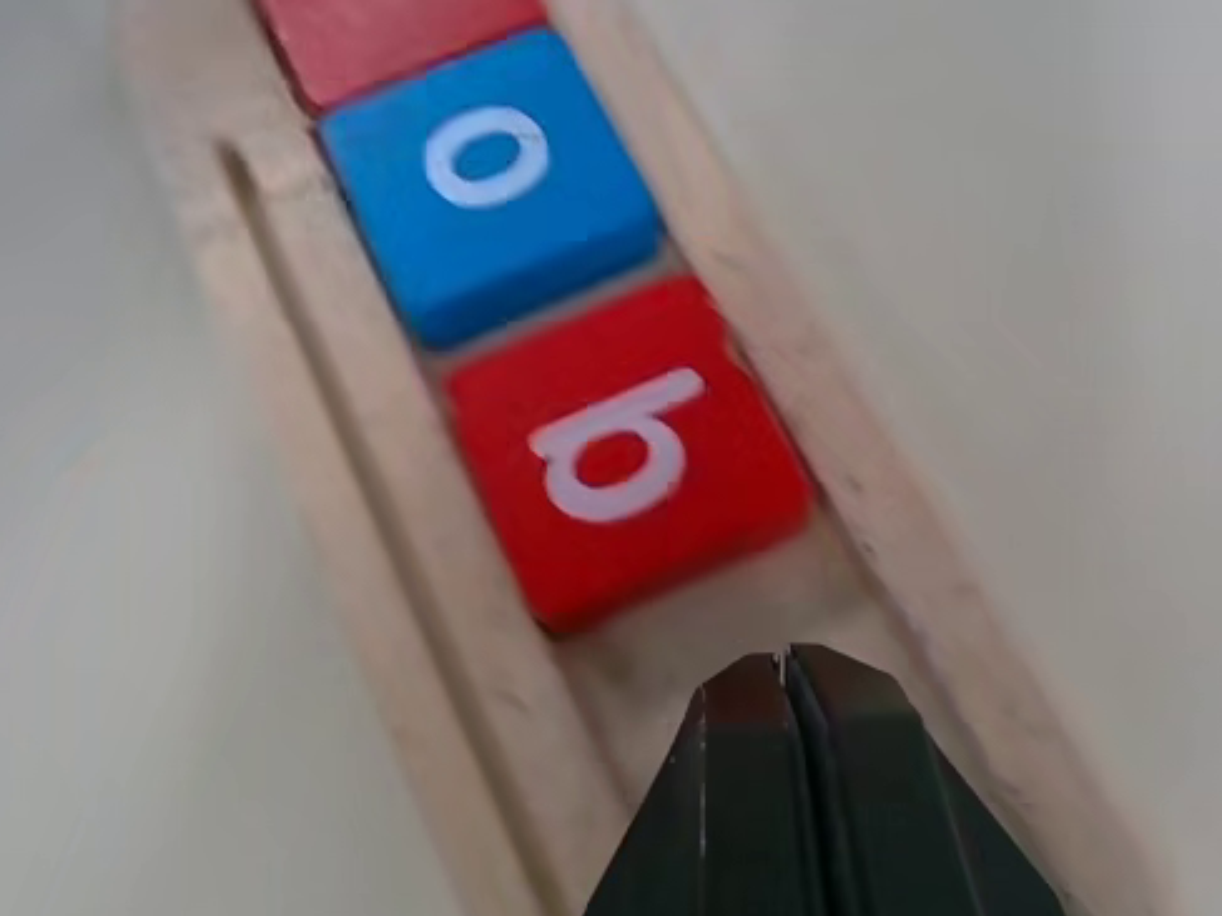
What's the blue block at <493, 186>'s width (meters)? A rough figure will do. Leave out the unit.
0.03
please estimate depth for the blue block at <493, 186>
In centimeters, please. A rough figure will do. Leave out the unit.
11
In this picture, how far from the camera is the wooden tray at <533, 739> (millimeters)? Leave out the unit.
96
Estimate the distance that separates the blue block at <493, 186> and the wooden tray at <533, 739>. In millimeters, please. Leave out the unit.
63
